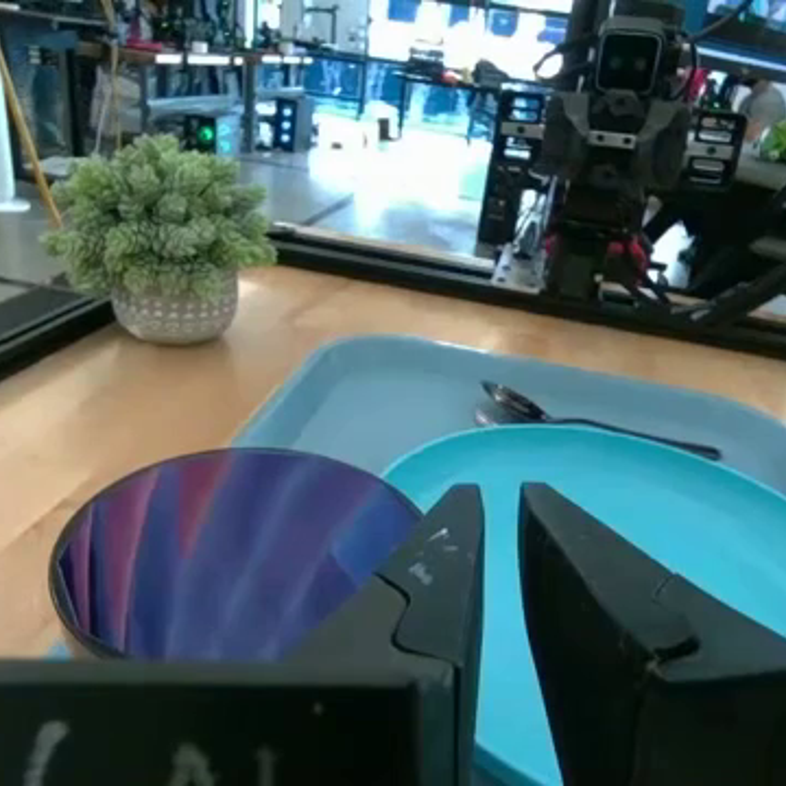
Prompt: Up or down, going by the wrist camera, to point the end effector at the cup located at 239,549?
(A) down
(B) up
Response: A

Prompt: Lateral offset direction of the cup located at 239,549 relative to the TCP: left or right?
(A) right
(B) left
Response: B

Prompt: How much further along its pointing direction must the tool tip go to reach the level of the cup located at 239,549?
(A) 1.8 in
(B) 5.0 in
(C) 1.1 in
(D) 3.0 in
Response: D

